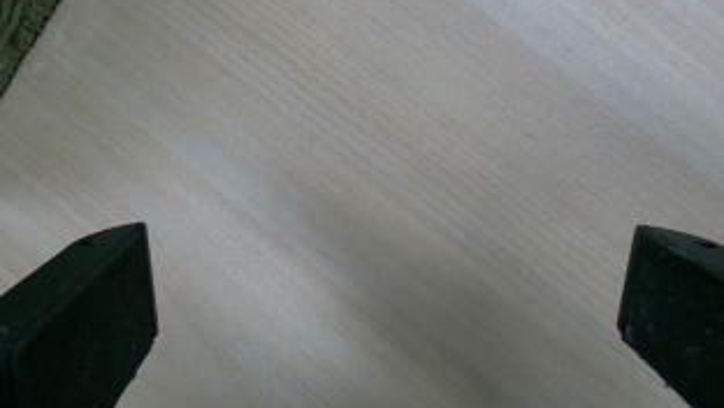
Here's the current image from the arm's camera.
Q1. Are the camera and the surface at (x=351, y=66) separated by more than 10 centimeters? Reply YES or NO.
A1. YES

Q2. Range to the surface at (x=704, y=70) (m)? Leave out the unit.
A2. 0.130

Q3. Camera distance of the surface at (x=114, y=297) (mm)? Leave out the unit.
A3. 74

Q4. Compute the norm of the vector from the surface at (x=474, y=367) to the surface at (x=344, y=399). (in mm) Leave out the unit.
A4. 38

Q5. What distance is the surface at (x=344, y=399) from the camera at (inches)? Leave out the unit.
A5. 5.7

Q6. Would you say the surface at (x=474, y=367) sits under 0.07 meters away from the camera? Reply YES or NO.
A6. NO

